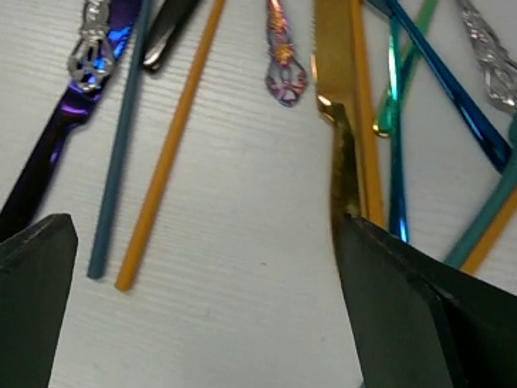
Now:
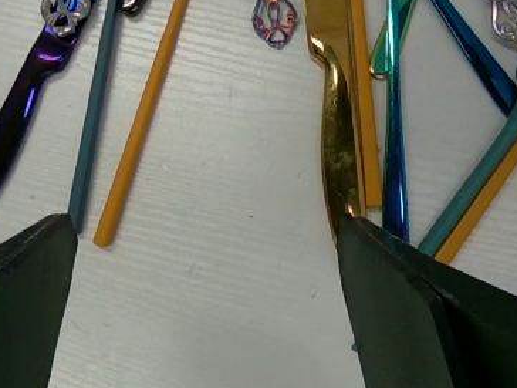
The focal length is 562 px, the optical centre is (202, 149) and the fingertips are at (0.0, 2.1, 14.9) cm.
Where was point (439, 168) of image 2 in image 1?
[439, 220]
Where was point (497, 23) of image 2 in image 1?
[491, 88]
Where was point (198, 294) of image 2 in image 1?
[213, 337]
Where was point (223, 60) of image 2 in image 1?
[238, 116]
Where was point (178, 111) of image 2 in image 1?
[196, 163]
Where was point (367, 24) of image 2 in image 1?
[371, 87]
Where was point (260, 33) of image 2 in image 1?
[272, 92]
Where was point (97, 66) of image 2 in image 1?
[120, 119]
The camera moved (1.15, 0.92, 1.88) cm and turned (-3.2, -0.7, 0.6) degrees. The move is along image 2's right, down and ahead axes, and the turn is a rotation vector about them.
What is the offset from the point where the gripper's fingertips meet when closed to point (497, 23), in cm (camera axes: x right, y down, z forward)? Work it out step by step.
In image 1: (491, 88)
Lens distortion: small
Without the rotation = (491, 88) rotated by (3.2, 0.7, -0.6) degrees = (501, 52)
Parallax in y = 52 − 23 = 29 px
Pixels from centre = 52 − 149 = -97 px
Depth = (focal length × move down − pixels from centre × move ahead) ÷ parallax = (562 × 0.92 − (-97) × 1.88) ÷ 29 = (517.04 − (-182.36)) ÷ 29 = 699.4 ÷ 29 = 24.1 cm
Right of the camera ≈ 12.8 cm
Down from the camera ≈ -5.5 cm
Offset = (right, down, depth) − fingertips = (12.8, -5.5, 24.1) − (0.0, 2.1, 14.9) = (12.8, -7.6, 9.2) cm
Between the fingers? no
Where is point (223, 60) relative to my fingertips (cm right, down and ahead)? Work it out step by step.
In image 1: (238, 116)
Lens distortion: small
Without the rotation = (238, 116) rotated by (3.2, 0.7, -0.6) degrees = (245, 84)
Parallax in y = 84 − 60 = 24 px
Pixels from centre = 84 − 149 = -65 px
Depth = (focal length × move down − pixels from centre × move ahead) ÷ parallax = (562 × 0.92 − (-65) × 1.88) ÷ 24 = (517.04 − (-122.2)) ÷ 24 = 639.24 ÷ 24 = 26.6 cm
Right of the camera = (x − centre x) × depth ÷ focal length = (223 − 202) × 26.6 ÷ 562 = 1.0 cm
Down from the camera = (y − centre y) × depth ÷ focal length = (60 − 149) × 26.6 ÷ 562 = -4.2 cm
Offset = (right, down, depth) − fingertips = (1.0, -4.2, 26.6) − (0.0, 2.1, 14.9) = (1.0, -6.3, 11.7) cm
Between the fingers? no
